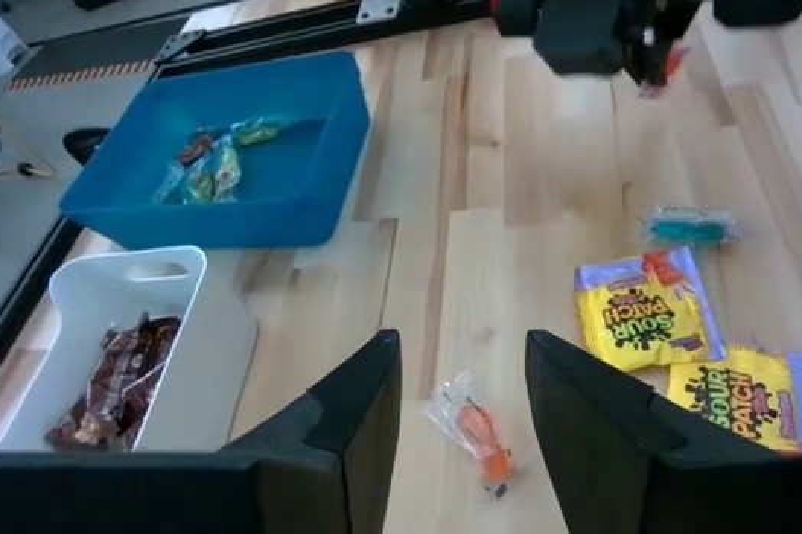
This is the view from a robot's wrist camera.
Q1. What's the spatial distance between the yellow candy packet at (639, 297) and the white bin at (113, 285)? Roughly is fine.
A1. Just about 38 cm.

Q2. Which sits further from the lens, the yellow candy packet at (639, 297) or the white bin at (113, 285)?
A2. The white bin is further.

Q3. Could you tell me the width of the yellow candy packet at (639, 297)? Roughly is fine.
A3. 8 cm wide.

